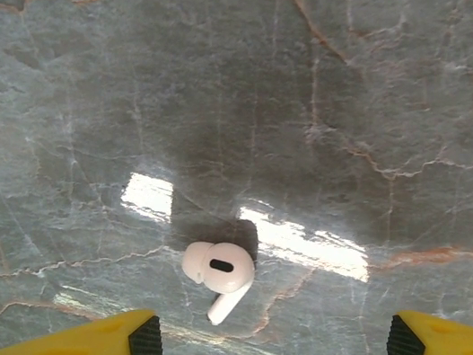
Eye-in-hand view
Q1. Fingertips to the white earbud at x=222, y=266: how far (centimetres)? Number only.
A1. 2.4

